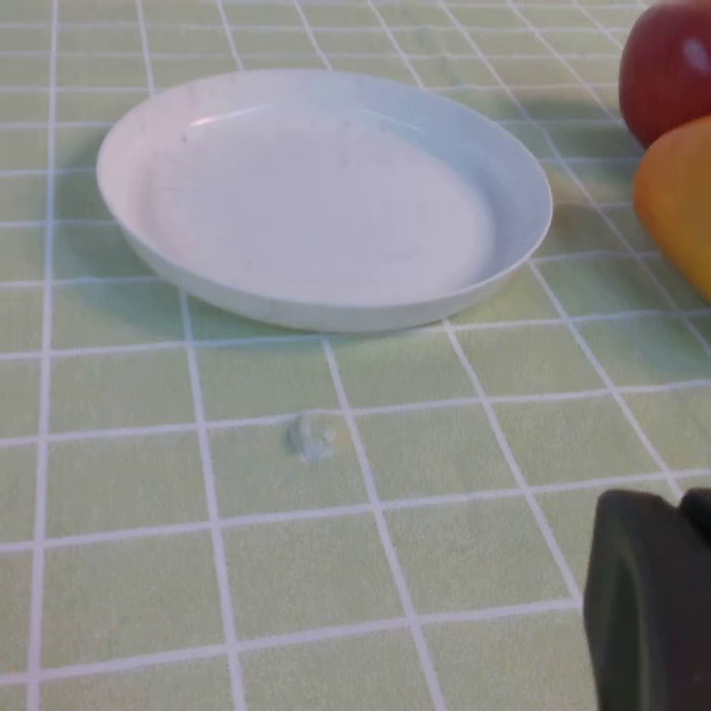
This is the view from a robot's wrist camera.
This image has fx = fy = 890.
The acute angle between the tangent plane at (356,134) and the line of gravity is 86°.
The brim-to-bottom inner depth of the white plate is 17 millimetres.
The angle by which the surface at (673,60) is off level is 70°.
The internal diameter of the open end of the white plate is 178 millimetres.
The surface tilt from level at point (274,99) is 47°.
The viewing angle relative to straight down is 49°.
